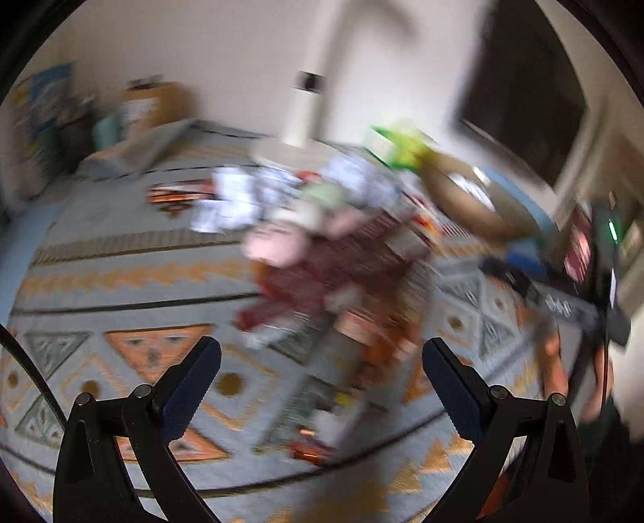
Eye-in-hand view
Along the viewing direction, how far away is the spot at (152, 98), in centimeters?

Roughly 22.5 cm.

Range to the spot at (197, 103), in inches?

The spot at (197, 103) sits about 12.7 in away.

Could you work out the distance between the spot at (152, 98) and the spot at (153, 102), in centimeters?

Around 0.7 cm, point to point.

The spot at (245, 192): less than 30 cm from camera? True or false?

True.

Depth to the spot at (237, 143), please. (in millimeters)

Estimated at 368 mm.

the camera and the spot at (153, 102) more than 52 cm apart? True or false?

False.

